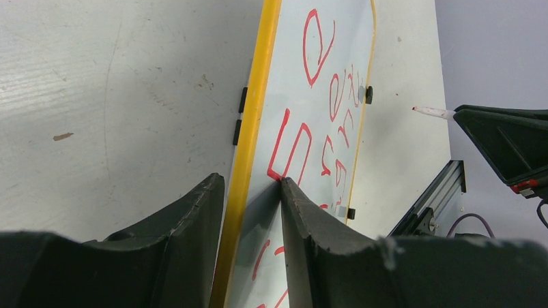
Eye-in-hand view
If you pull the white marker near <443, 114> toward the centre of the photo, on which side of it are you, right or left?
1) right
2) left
2
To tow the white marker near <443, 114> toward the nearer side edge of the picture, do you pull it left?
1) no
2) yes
1
